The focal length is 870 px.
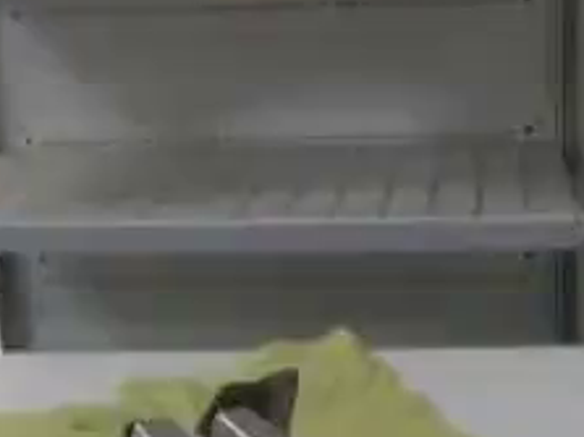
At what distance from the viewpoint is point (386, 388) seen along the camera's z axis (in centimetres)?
49.3

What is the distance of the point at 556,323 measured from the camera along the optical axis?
52.25 inches

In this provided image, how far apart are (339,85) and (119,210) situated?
401 millimetres

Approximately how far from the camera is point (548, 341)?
133.7 centimetres

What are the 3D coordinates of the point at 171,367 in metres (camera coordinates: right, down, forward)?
(-0.070, 0.090, 0.552)

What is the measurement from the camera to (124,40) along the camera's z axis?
1.38 m

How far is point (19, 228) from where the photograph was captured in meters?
1.09

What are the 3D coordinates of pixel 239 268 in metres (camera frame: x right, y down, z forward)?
(-0.078, 0.079, 1.437)

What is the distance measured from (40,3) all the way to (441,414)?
1124 mm

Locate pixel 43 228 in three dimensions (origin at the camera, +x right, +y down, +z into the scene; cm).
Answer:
(-28.4, 1.2, 108.6)

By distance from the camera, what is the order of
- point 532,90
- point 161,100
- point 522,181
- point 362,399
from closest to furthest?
point 362,399 → point 522,181 → point 532,90 → point 161,100

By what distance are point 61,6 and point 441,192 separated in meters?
0.67

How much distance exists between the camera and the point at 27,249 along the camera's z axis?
1.10 metres

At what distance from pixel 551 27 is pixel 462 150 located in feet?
0.74

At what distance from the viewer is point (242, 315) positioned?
1.46 meters

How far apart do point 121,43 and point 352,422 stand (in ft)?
3.40

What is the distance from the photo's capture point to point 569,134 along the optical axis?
1181mm

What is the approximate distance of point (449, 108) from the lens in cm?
130.7

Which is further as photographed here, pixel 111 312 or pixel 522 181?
pixel 111 312

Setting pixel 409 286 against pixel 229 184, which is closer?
pixel 229 184

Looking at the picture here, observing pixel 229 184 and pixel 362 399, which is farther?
pixel 229 184

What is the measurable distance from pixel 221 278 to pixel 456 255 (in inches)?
15.12

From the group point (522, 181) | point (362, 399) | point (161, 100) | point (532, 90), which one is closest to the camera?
point (362, 399)
